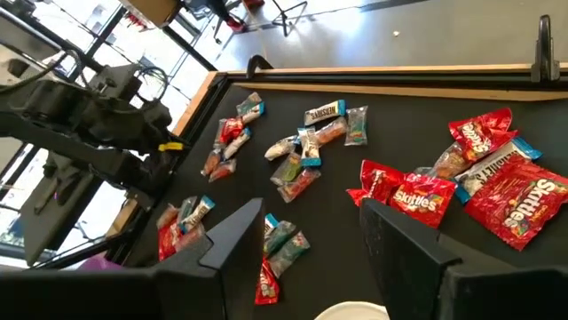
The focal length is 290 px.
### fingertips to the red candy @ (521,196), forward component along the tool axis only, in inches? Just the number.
6.5

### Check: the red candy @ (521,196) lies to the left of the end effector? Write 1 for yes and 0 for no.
0

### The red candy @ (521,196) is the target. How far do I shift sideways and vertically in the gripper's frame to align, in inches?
right: 9.0, then down: 3.3

